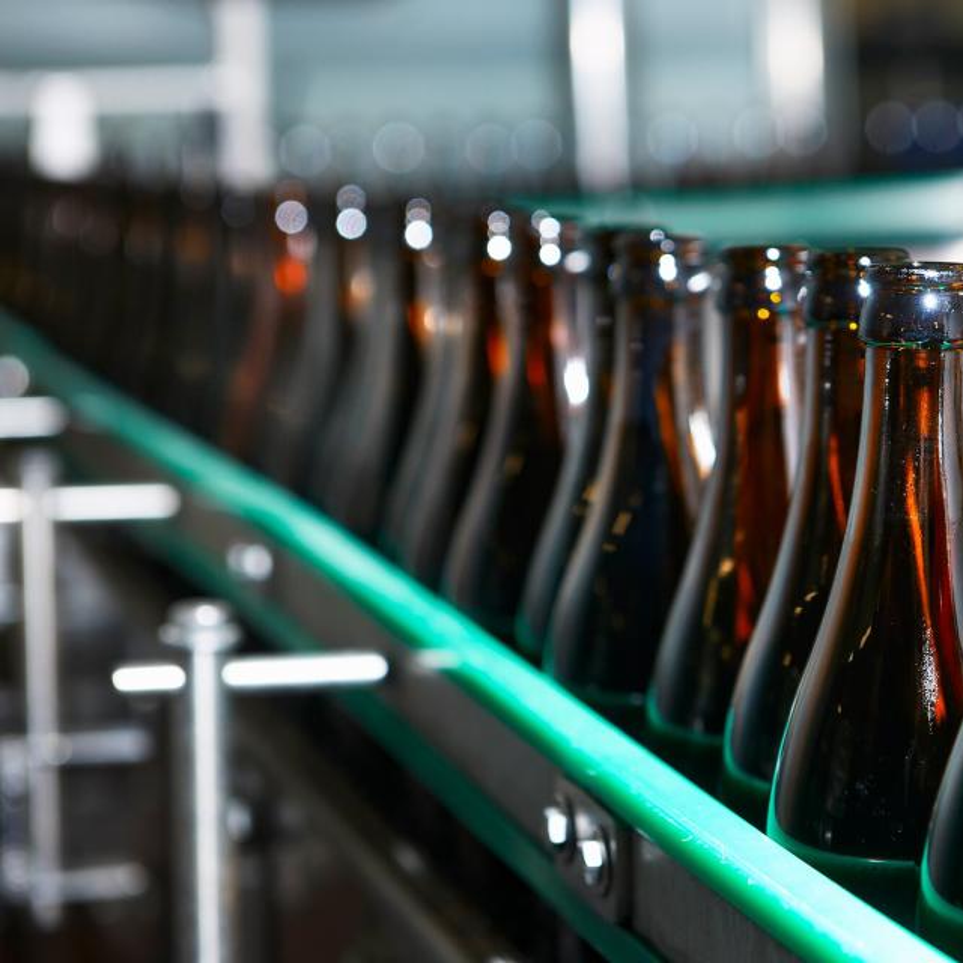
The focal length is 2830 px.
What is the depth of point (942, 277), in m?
0.638
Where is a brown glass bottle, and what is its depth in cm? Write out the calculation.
Location: (894, 601)
Edge pixels: (853, 890), (944, 267)
Span in the image = sqrt((944 - 853)^2 + (890 - 267)^2) = 630 px
Physical span ≈ 15.4 cm
Depth = focal length * physical span / span in the image = 2830 * 15.4 / 630 = 69.2 cm
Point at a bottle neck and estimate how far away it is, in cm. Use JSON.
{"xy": [929, 480], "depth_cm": 67.4}
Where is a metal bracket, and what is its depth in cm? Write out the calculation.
Location: (590, 849)
Edge pixels: (557, 780), (625, 921)
Span in the image = sqrt((625 - 557)^2 + (921 - 780)^2) = 157 px
Physical span ≈ 4.1 cm
Depth = focal length * physical span / span in the image = 2830 * 4.1 / 157 = 73.9 cm
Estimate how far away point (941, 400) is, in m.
0.658
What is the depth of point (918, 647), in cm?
69.5
